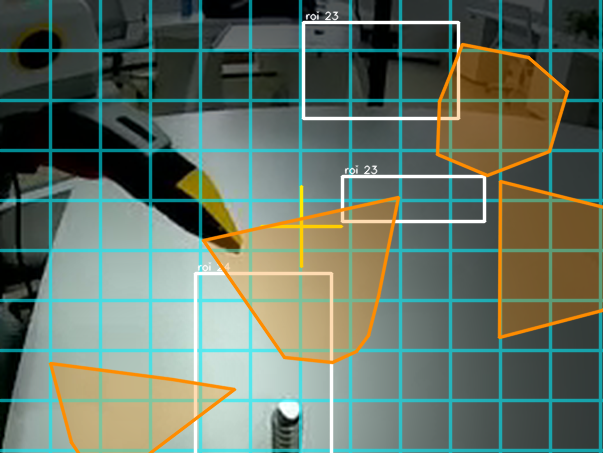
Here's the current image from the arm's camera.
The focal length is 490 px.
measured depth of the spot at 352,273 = 42 cm
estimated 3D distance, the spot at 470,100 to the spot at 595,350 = 389 cm
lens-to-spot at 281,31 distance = 105 cm
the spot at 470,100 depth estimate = 387 cm
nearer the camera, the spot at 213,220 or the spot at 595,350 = the spot at 213,220
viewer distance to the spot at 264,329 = 36 cm
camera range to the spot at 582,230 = 54 cm
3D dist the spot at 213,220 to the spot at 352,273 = 20 cm
